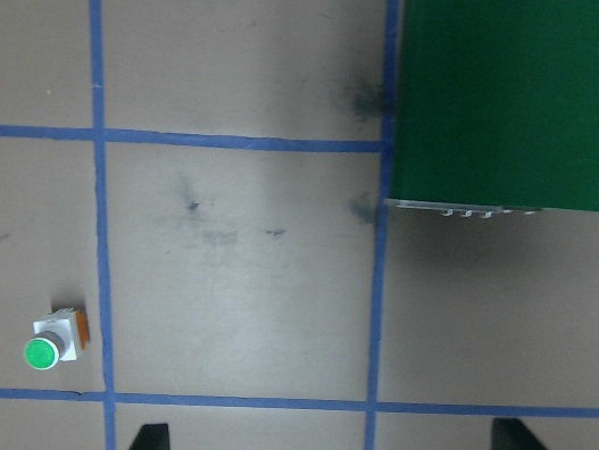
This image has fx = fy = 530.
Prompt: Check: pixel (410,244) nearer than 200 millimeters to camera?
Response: No.

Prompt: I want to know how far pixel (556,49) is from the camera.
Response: Approx. 375 millimeters.

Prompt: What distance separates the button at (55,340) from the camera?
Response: Approx. 415 millimeters.

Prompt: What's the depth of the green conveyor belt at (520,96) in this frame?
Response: Approx. 378 millimeters.

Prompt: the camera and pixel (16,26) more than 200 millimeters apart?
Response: Yes.

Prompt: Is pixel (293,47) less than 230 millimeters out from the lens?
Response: No.

